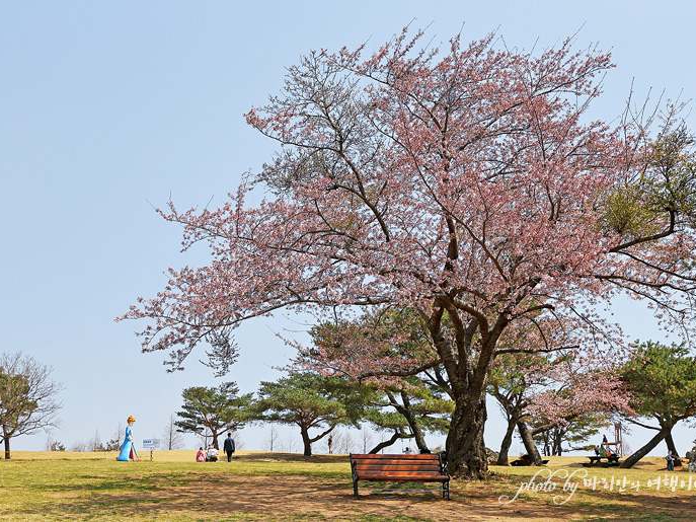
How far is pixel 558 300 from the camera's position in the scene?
12472 mm

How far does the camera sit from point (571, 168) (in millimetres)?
12820

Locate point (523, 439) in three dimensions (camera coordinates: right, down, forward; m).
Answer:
(7.74, 7.88, 27.75)

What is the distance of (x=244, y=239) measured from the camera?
13.8 m

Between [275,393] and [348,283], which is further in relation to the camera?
[275,393]

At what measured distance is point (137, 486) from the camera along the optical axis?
1325 cm

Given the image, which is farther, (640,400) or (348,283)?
(640,400)

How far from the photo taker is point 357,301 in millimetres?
13686

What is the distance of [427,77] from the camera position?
46.0 ft

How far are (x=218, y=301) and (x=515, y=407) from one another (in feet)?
55.6

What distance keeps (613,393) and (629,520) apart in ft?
40.8

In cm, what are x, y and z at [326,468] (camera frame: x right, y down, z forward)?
(-64, 629, 1909)

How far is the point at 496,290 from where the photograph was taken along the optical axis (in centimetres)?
1386

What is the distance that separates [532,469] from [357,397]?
10.8 meters

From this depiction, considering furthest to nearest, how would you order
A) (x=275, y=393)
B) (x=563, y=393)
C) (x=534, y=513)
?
(x=275, y=393)
(x=563, y=393)
(x=534, y=513)

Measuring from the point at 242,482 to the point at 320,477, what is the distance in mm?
2124

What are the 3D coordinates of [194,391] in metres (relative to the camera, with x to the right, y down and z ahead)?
(-9.08, 7.71, 37.25)

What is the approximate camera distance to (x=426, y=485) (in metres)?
13.1

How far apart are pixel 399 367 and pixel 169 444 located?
51184 mm

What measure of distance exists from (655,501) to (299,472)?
28.2 feet

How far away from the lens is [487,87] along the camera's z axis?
1387 cm

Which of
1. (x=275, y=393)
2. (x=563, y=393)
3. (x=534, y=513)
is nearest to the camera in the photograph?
(x=534, y=513)

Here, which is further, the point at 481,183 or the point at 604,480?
the point at 604,480
